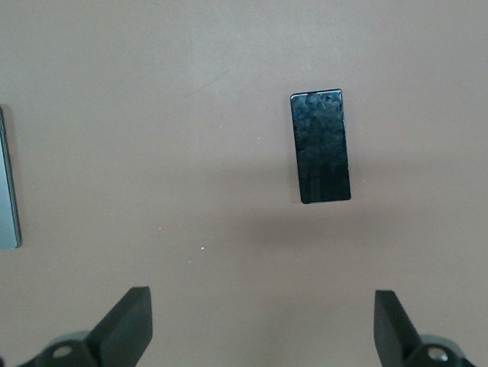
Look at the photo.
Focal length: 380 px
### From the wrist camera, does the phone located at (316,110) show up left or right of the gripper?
For the phone located at (316,110), it's right.

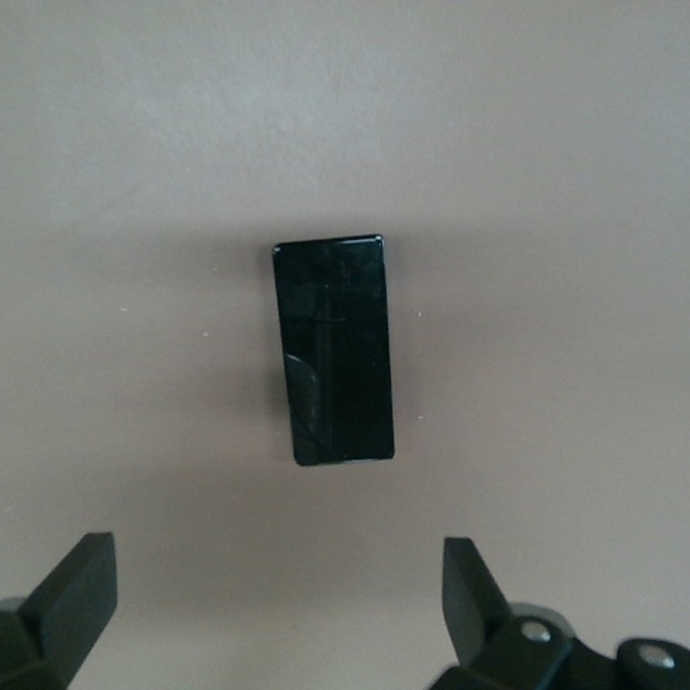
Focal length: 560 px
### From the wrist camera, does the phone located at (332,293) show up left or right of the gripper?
For the phone located at (332,293), it's right.

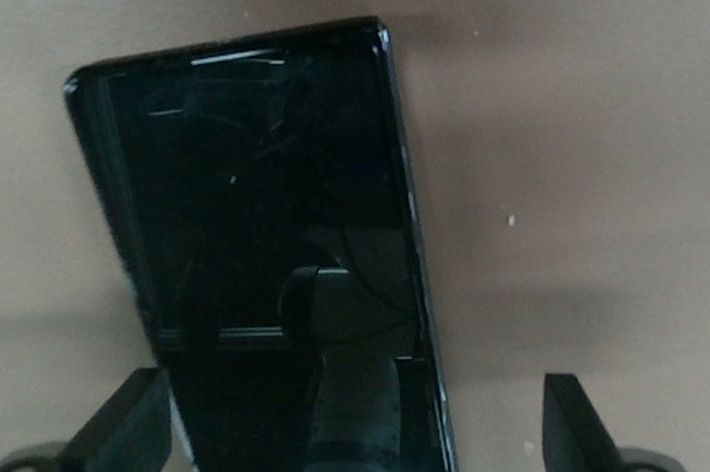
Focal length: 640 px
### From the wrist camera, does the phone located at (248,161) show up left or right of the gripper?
For the phone located at (248,161), it's left.

